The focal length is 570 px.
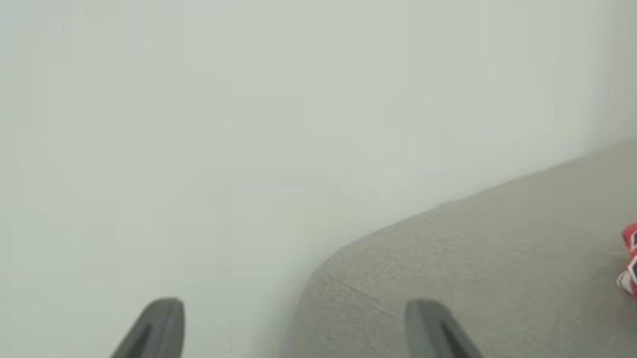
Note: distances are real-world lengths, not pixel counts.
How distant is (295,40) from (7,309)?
1.133 feet

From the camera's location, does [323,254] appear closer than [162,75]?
No

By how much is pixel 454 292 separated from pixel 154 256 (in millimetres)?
268

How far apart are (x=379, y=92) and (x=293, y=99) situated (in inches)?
4.91

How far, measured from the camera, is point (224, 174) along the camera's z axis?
53.6cm

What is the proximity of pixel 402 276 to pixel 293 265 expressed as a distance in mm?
169

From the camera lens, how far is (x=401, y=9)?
63.3cm

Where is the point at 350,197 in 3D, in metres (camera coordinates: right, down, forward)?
(0.038, 0.022, 0.664)

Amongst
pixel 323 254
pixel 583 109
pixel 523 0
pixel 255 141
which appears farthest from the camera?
pixel 583 109

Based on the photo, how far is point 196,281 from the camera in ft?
1.794

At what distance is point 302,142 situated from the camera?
0.592m

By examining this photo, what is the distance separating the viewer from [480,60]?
75.5 cm

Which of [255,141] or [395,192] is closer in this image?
[255,141]

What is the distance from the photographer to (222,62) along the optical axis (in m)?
0.501

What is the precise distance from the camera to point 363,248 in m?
0.551

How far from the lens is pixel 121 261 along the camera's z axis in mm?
488

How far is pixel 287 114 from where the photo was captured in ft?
1.859

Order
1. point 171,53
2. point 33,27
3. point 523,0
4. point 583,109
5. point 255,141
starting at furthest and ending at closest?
1. point 583,109
2. point 523,0
3. point 255,141
4. point 171,53
5. point 33,27

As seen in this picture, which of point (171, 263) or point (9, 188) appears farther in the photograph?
point (171, 263)

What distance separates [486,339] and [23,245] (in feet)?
1.197

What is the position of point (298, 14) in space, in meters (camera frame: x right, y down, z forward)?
(-0.018, -0.153, 0.541)

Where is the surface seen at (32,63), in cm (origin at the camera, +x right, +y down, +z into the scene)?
(-20.2, -8.1, 39.8)

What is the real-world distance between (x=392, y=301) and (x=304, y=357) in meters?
0.141
